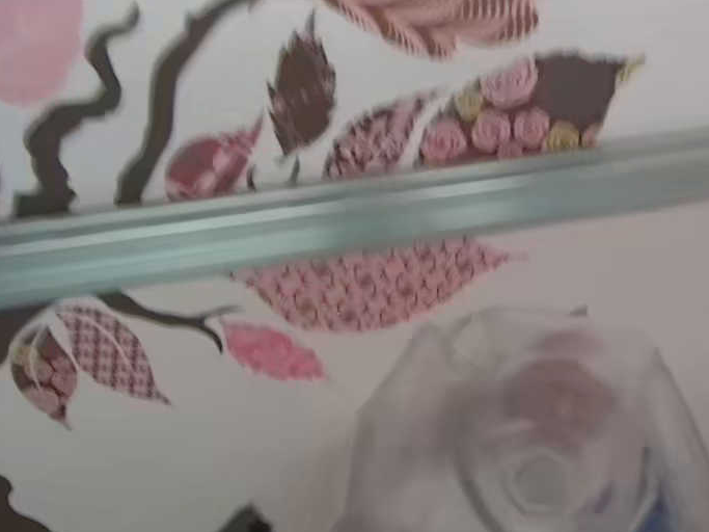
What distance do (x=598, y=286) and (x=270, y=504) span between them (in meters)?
0.280

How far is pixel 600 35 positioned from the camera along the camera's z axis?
0.361 m

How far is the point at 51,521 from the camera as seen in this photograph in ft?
1.828

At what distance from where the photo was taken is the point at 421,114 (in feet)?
1.276

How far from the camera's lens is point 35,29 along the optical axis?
360 millimetres

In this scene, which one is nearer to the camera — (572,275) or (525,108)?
(525,108)

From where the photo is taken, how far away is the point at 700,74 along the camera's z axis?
374mm

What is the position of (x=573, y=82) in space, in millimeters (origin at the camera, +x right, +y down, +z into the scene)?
(125, -99, 378)

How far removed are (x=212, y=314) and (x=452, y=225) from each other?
0.165 meters

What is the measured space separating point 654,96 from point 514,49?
0.308ft

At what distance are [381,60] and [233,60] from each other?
0.244 feet

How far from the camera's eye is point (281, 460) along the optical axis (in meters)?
0.545

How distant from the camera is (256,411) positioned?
51.8cm

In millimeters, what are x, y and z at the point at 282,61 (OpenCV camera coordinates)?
(-36, -101, 370)

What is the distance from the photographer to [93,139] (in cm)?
39.4

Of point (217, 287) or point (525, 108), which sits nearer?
point (525, 108)

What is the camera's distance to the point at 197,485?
55.1cm

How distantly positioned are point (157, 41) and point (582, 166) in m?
0.230

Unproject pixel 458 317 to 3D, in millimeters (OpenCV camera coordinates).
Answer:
(72, 31, 482)

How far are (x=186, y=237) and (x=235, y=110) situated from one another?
66 millimetres
